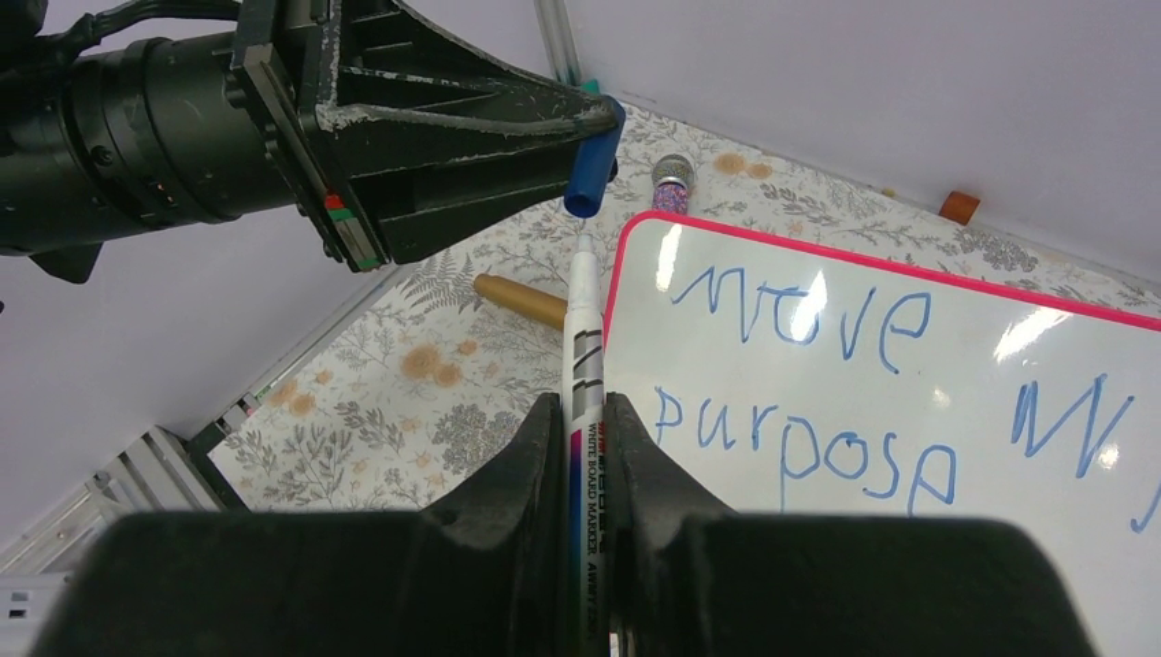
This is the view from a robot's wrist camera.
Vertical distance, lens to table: 20.6 inches.
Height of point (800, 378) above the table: 7.0 inches.
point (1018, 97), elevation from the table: 5.5 inches.
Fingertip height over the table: 15.5 inches.
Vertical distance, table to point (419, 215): 15.8 inches.
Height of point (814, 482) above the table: 5.2 inches.
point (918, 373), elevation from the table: 7.7 inches.
